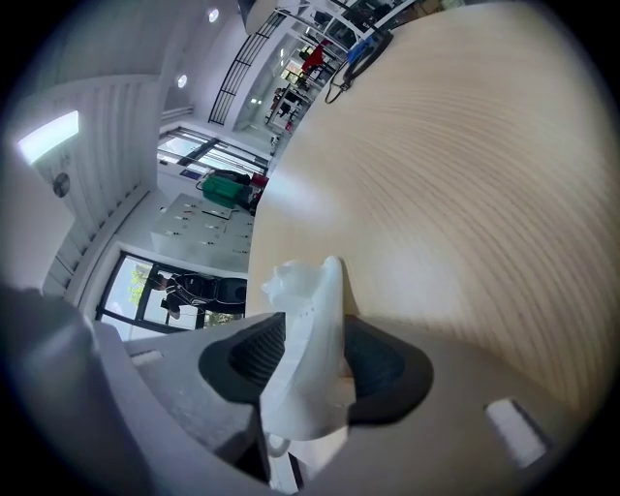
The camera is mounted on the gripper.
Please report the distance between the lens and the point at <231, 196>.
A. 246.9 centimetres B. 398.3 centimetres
A.
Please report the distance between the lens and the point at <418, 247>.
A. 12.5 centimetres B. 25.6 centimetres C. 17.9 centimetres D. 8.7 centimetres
D.
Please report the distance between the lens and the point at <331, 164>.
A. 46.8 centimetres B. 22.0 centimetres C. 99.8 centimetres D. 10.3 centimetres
B.
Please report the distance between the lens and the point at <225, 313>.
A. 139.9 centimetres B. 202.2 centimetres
A.
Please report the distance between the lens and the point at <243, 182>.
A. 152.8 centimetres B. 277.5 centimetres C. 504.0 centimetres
B.
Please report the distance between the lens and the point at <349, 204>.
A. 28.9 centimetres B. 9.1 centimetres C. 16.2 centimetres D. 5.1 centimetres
C.
